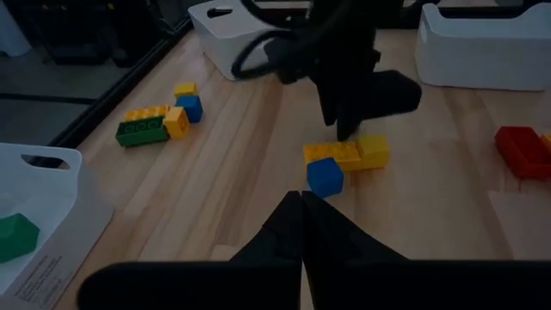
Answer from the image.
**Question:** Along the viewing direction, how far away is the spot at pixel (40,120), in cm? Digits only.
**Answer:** 196.1

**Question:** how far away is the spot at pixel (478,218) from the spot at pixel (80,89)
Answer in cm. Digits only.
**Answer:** 269.2

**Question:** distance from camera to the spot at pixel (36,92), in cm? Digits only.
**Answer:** 223.5

